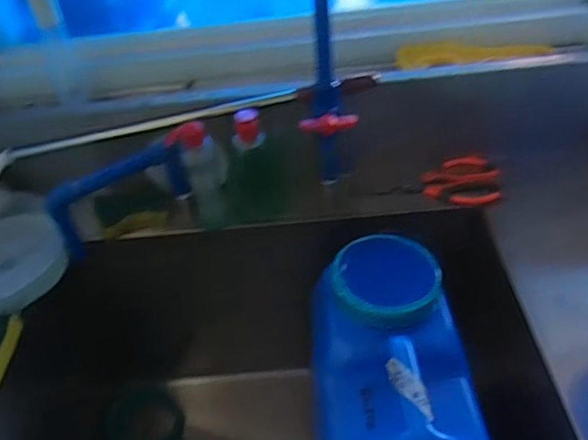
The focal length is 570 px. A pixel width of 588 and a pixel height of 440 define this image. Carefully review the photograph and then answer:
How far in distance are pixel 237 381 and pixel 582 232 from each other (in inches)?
25.70

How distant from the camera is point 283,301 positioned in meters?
1.08

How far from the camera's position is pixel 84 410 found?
2.874 feet

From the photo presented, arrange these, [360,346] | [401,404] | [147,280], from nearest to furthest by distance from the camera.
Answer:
[401,404], [360,346], [147,280]

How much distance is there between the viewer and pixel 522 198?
2.526 feet

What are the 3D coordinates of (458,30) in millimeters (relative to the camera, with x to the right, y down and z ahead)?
(231, -267, 811)

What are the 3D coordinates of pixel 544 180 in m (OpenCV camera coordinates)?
(0.329, -0.052, 0.764)

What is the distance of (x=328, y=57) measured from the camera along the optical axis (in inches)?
25.81

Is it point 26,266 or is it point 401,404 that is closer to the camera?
point 401,404

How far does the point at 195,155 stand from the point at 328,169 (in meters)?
0.18

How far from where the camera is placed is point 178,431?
99.7 cm

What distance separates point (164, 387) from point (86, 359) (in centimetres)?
16.0

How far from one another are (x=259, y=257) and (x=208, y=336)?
17.4 centimetres

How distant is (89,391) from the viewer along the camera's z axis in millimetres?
890

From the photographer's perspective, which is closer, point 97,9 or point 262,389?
point 97,9

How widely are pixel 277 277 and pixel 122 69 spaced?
48.5cm

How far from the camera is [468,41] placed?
81.8 centimetres

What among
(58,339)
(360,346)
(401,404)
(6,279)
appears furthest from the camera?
(58,339)

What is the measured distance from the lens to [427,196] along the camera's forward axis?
79.2 centimetres

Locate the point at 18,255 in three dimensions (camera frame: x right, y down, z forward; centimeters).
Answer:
(-35.8, 4.6, 72.3)

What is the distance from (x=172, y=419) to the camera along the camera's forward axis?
993mm

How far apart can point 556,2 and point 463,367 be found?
1.673 ft

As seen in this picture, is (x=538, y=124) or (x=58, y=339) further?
(x=58, y=339)
